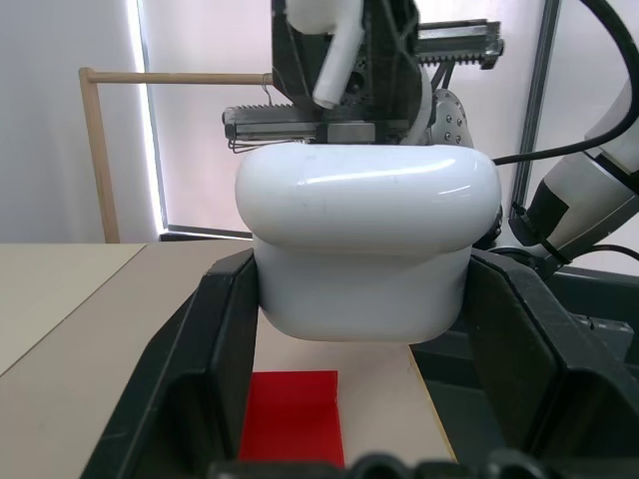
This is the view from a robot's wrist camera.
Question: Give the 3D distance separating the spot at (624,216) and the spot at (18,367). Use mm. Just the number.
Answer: 533

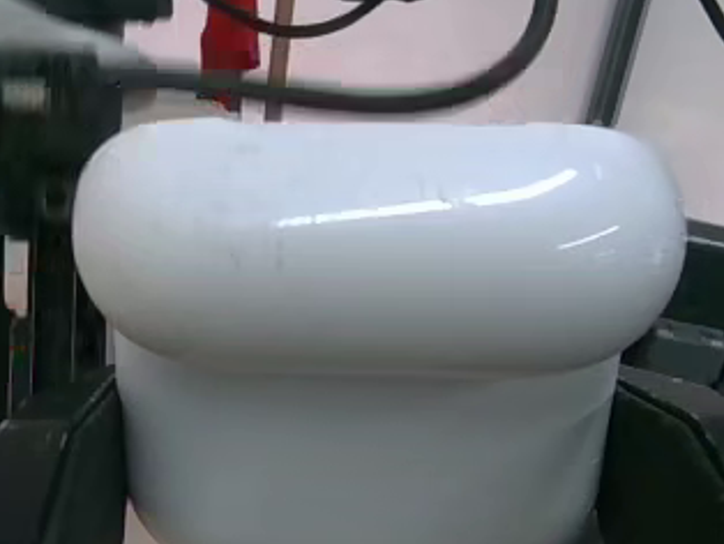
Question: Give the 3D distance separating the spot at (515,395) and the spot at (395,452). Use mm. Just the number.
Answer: 13

